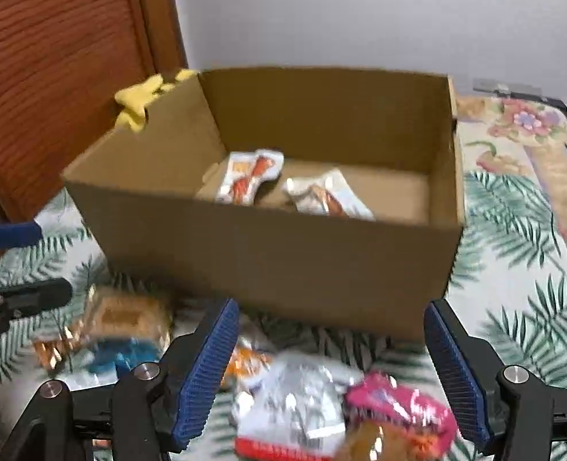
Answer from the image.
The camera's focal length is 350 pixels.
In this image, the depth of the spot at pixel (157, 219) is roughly 233 mm.
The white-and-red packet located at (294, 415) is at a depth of 202 mm.
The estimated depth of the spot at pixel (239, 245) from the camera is 220 mm.
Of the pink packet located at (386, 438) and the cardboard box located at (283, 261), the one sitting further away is the cardboard box.
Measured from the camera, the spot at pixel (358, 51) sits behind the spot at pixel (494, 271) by 1488 mm.
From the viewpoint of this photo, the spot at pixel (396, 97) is 339 mm away.
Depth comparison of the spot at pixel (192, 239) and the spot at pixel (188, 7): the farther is the spot at pixel (188, 7).
